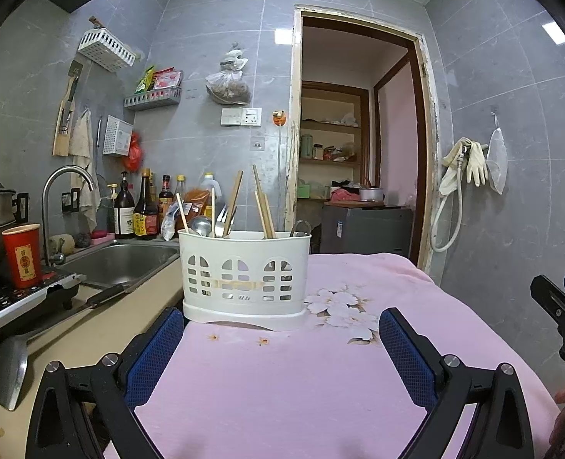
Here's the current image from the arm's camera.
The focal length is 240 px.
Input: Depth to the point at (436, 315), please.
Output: It's about 32 cm away.
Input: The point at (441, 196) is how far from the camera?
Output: I'd estimate 88 cm.
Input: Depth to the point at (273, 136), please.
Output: It's about 94 cm away.
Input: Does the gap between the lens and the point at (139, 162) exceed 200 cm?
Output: no
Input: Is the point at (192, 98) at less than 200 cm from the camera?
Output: yes
